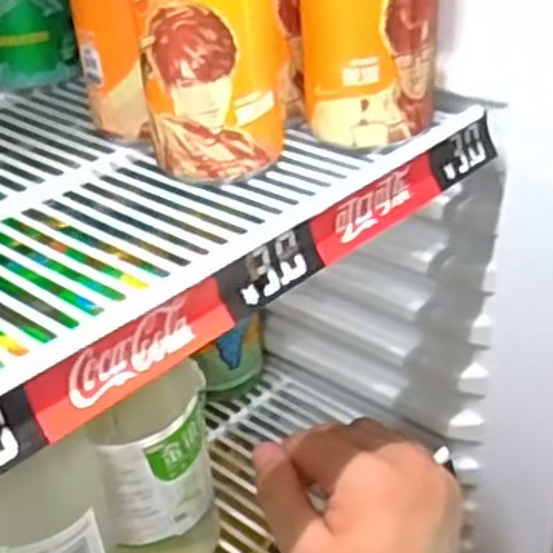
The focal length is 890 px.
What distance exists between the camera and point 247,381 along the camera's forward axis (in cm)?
58.5

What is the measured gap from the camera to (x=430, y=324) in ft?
1.62

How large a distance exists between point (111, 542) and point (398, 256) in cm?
20.8

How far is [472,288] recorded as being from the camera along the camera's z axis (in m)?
0.47

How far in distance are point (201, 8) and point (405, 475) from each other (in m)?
0.24

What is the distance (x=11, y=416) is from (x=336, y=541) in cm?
20.9

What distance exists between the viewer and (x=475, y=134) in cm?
40.6

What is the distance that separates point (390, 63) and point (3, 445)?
21.7 centimetres

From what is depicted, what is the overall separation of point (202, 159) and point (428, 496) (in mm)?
198

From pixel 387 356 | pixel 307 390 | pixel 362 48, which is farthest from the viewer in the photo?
pixel 307 390

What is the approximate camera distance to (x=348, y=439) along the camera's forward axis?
45.8 centimetres

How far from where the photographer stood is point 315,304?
56.1cm

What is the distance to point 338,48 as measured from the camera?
1.217 ft

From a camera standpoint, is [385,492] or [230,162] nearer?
[230,162]

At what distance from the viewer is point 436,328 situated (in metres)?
0.49

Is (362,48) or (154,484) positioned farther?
(154,484)

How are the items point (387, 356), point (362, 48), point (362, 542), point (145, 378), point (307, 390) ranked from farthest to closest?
point (307, 390), point (387, 356), point (362, 542), point (362, 48), point (145, 378)

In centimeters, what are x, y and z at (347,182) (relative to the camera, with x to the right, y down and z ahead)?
(2.9, -3.8, 36.6)

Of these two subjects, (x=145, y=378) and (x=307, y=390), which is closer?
(x=145, y=378)

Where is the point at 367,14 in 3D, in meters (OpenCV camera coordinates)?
(0.037, -0.106, 0.361)

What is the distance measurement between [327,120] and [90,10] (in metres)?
0.11

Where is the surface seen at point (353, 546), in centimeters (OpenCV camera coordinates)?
(3.6, 12.6, 41.8)

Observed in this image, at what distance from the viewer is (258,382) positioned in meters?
0.59
